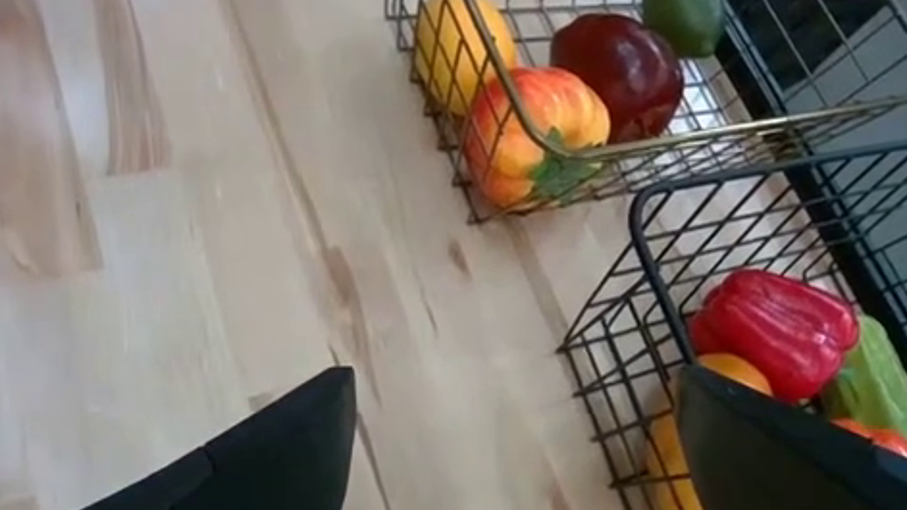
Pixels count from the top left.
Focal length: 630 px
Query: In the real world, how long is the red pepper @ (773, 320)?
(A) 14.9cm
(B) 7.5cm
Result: B
